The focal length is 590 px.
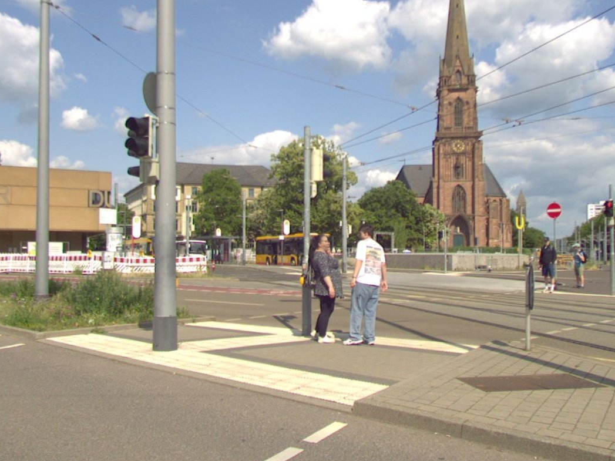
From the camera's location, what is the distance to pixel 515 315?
13.4 meters

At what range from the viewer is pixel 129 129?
25.7 feet

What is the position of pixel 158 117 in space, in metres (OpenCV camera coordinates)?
(-2.07, -1.53, 8.11)

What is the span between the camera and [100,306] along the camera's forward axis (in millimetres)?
11162

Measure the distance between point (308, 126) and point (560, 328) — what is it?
19.0ft

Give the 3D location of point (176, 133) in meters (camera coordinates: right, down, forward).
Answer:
(-1.86, -1.33, 8.30)

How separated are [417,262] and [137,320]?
4238 centimetres

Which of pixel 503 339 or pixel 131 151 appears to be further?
pixel 503 339

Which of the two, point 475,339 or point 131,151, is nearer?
point 131,151

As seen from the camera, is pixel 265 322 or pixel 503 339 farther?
pixel 265 322

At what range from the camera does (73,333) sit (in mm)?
9399

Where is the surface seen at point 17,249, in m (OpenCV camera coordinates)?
(-23.60, 1.52, 47.23)

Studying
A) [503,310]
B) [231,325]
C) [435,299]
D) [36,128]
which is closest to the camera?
[231,325]

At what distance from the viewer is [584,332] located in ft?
33.6

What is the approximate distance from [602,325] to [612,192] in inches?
391

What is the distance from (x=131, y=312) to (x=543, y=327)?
7.73m

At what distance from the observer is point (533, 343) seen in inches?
342

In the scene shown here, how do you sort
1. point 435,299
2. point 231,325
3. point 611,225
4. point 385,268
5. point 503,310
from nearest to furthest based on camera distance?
point 385,268 < point 231,325 < point 503,310 < point 435,299 < point 611,225

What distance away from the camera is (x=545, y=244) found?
812 inches

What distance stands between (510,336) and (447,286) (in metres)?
16.2

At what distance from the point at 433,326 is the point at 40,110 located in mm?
9771

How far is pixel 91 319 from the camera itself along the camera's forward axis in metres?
10.8

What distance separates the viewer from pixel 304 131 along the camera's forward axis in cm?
1001
